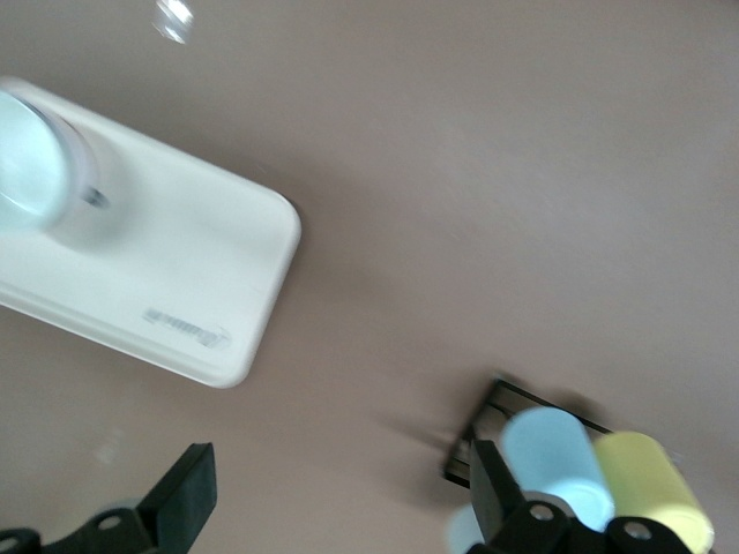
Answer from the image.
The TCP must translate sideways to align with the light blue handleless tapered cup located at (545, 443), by sixteen centimetres right.
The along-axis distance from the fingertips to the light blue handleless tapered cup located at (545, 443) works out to twenty-one centimetres.
